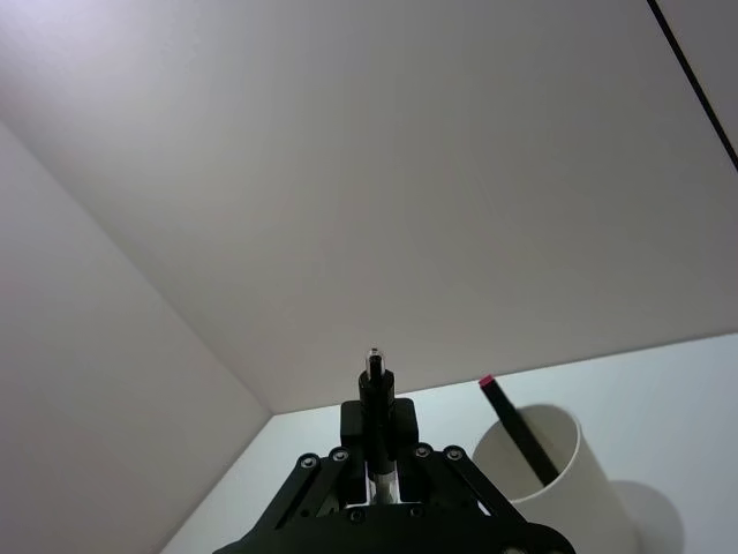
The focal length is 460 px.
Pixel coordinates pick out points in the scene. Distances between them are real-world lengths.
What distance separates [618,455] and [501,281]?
0.21 meters

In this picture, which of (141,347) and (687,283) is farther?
(141,347)

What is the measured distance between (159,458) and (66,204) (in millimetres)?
508

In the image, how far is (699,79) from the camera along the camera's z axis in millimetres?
333

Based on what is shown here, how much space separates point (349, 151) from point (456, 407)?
1.210ft

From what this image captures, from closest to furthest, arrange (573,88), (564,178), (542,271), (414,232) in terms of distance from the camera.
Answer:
1. (573,88)
2. (564,178)
3. (542,271)
4. (414,232)

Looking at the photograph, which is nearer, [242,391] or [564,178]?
[564,178]

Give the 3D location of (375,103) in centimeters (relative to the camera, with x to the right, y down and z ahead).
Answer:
(0.9, -18.1, 47.0)

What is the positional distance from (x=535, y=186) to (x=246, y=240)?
442mm

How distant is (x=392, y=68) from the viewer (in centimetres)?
43.9

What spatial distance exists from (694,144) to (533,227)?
15.2 cm

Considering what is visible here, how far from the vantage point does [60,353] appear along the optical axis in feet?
2.57

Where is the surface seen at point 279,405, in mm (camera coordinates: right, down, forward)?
(-195, 288, 1020)

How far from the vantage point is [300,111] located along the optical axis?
520 mm

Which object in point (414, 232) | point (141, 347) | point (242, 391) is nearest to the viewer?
point (414, 232)

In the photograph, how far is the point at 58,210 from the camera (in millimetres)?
833

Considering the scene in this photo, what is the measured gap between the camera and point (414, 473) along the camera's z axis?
0.482 feet

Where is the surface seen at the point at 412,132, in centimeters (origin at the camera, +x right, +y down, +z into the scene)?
(4.7, -15.1, 47.0)

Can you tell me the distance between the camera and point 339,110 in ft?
1.62

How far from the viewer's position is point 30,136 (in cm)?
84.4

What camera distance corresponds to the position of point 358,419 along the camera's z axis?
154mm

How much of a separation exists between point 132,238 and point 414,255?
608mm

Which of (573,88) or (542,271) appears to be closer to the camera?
(573,88)
